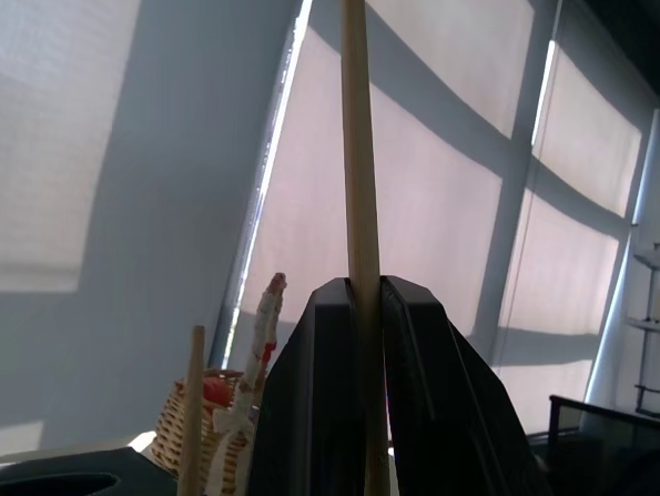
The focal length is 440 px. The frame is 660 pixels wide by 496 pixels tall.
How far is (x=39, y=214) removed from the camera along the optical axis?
26.37 inches

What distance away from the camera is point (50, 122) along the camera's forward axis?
66.9 cm

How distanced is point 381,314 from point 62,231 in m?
0.745

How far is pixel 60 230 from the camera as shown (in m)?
0.690

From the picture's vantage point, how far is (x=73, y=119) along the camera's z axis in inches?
27.05

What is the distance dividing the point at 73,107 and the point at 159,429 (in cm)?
51.9

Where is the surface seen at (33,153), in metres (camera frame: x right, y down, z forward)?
(-0.453, -0.144, 0.659)

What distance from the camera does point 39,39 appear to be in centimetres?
64.9

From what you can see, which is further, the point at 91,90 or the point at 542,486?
the point at 91,90

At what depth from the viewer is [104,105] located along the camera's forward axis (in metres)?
0.712

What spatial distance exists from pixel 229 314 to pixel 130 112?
41.6 centimetres

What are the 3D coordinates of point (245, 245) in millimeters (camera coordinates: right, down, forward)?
(-171, -4, 886)

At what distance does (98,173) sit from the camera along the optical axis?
2.354 ft

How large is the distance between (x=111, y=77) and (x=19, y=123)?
0.157 m

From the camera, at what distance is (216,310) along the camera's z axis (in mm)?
888

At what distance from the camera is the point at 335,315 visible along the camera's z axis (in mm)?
76

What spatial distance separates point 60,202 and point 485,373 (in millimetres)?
772

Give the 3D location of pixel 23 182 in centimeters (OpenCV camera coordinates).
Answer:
(-46.7, -10.0, 65.7)

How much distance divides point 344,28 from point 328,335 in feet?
0.234
